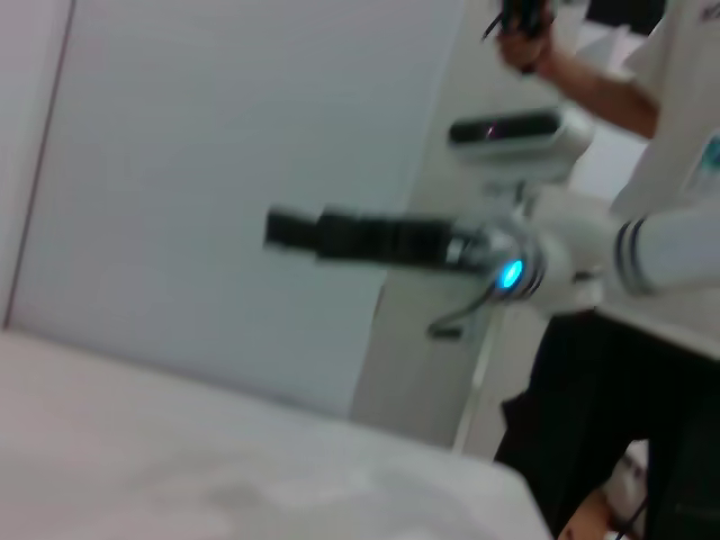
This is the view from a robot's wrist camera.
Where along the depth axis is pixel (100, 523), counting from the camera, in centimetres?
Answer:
about 45.4 cm
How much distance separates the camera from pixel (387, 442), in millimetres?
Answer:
about 746 mm
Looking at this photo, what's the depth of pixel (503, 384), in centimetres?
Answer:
about 192.4 cm
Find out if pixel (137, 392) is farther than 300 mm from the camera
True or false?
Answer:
true
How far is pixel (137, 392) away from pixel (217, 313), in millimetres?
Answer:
about 122 mm
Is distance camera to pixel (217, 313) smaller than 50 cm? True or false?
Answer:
false
